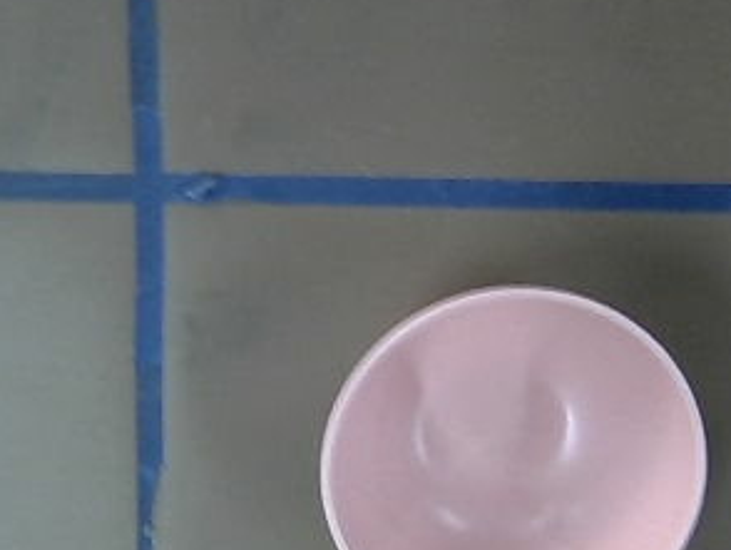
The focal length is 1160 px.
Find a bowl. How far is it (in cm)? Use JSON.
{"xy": [515, 444], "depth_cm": 41.0}
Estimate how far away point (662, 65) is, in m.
0.379
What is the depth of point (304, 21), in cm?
37.7
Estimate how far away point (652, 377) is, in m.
0.362
